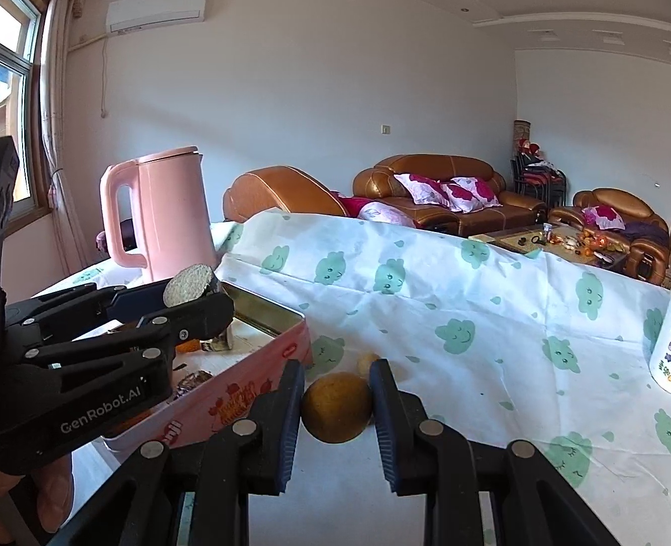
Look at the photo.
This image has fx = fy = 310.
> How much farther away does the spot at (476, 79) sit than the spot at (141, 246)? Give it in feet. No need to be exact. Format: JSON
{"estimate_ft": 9}
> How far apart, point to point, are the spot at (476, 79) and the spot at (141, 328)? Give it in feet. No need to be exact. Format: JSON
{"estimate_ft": 14}
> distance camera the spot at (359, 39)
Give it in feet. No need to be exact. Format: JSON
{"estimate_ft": 8}
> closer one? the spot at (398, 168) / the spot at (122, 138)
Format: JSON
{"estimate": "spot at (122, 138)"}
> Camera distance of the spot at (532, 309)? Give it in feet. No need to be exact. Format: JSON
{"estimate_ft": 1}
